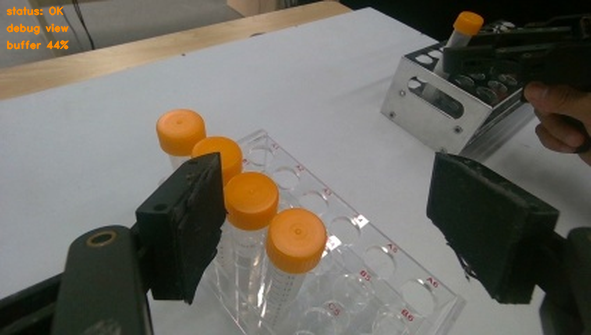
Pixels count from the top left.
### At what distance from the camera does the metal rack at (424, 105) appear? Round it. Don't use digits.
thirty-two centimetres

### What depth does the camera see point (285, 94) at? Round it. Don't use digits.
thirty-seven centimetres

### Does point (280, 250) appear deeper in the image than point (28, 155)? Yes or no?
no

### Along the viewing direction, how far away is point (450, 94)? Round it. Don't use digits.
twenty-nine centimetres

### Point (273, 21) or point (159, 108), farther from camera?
point (273, 21)

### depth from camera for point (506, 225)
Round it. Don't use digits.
seven centimetres

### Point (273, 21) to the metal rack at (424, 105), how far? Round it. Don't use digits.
thirty-five centimetres

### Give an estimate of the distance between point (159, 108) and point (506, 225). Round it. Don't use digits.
thirty-three centimetres

